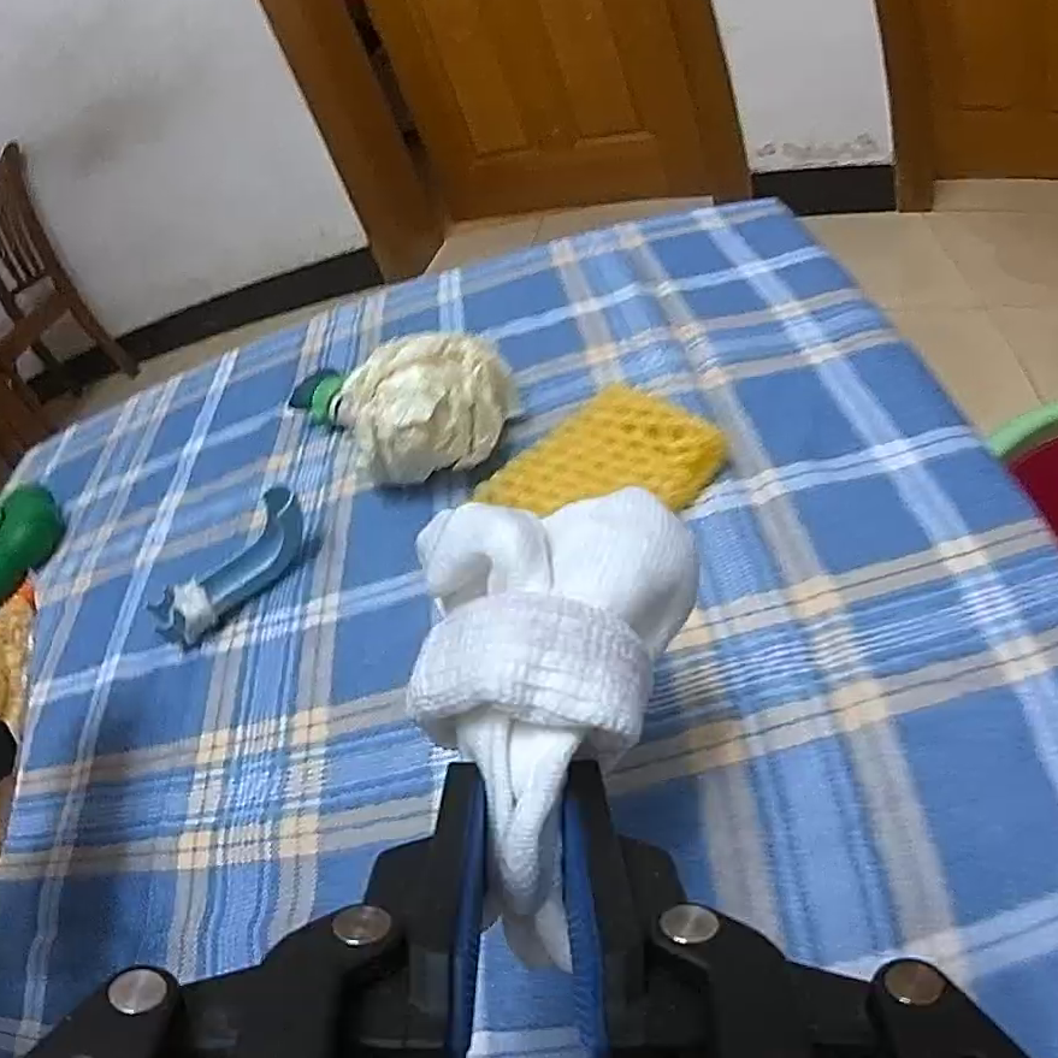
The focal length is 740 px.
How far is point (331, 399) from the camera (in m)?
0.317
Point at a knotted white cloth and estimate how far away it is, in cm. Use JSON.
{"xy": [550, 632], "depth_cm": 11.5}
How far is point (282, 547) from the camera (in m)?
0.261
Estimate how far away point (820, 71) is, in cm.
120.6
